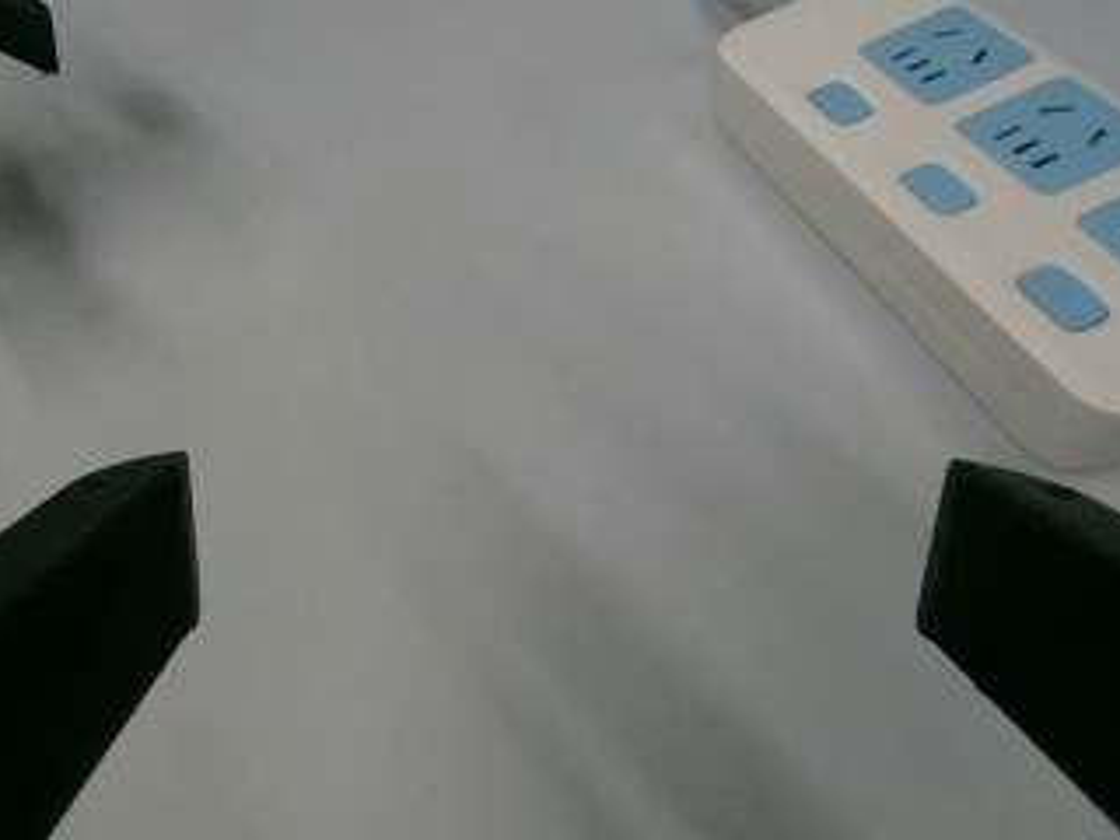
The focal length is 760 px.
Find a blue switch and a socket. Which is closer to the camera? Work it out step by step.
Blue switch: at (1058, 292), depth ≈ 17.2 cm
Socket: at (1055, 131), depth ≈ 19.5 cm
Comparison: 17.2 < 19.5
Answer: blue switch
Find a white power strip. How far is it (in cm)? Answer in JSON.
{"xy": [1006, 197], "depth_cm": 18.8}
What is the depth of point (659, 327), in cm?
22.6
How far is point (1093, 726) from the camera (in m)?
0.070
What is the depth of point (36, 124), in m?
0.375
